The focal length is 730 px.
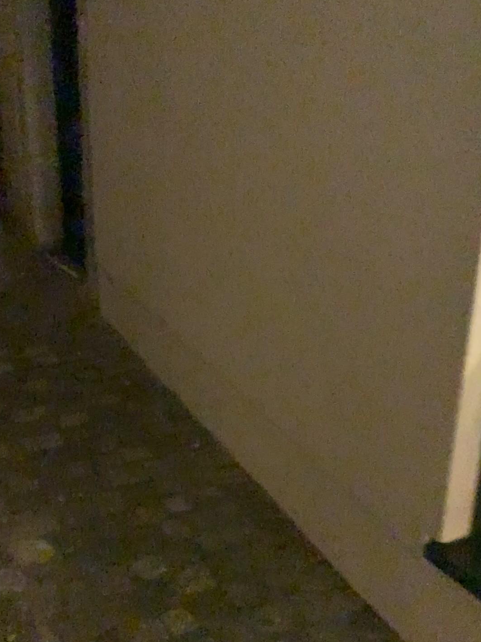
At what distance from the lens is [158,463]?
2353 mm

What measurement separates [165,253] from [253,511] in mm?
1046

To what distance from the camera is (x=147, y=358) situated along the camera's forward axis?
2.99 meters

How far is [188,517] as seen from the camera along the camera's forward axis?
6.86 feet

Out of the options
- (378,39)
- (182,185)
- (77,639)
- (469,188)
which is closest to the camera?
(469,188)

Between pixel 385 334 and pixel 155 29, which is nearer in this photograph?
pixel 385 334

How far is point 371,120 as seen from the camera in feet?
5.23

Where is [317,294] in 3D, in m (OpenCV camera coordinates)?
(0.20, -0.07, 1.87)

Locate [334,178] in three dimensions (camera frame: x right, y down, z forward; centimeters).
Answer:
(22, -34, 174)

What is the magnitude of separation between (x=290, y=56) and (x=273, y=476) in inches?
46.2

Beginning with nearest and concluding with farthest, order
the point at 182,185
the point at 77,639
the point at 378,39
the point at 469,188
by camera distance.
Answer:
the point at 469,188 → the point at 378,39 → the point at 77,639 → the point at 182,185

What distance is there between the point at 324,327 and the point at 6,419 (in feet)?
4.27

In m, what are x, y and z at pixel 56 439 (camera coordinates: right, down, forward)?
(-0.62, 0.40, 2.46)

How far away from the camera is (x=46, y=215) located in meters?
4.80

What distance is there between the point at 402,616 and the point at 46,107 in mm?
3801

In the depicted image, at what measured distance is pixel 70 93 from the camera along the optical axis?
172 inches

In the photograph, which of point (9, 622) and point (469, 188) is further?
point (9, 622)

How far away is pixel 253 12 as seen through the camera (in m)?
1.99

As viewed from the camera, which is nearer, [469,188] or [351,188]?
[469,188]

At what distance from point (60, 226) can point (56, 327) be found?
1457 millimetres

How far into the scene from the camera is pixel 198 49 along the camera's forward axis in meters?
2.31

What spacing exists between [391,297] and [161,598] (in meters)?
0.92

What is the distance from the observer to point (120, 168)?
3050 millimetres
